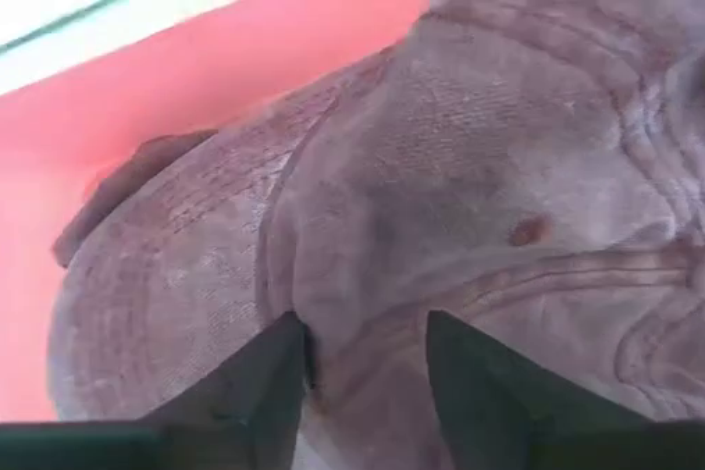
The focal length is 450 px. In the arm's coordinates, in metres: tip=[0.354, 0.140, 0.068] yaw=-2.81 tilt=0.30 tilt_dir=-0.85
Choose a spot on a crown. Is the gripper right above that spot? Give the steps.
Crown: at (365, 299)
Where the gripper would land: (370, 328)
Error right in the image ≈ -0.001 m
Error up in the image ≈ 0.009 m
Image right, in the arm's axes = (cos(yaw), sin(yaw)) = (cos(-2.81), sin(-2.81)) = (-0.946, -0.326)
Image up, in the arm's axes = (-sin(yaw), cos(yaw)) = (0.326, -0.946)
Move = error right × image right + error up × image up = -0.001 × (-0.946, -0.326) + 0.009 × (0.326, -0.946) = (0.004, -0.008) m
New position = tip + move = (0.354, 0.140) + (0.004, -0.008) = (0.358, 0.132) m
Length of the move = √(0.004² + (-0.008)²) = 0.009 m
Lined up (within 0.02 m)? 0.009 < 0.02, so yes
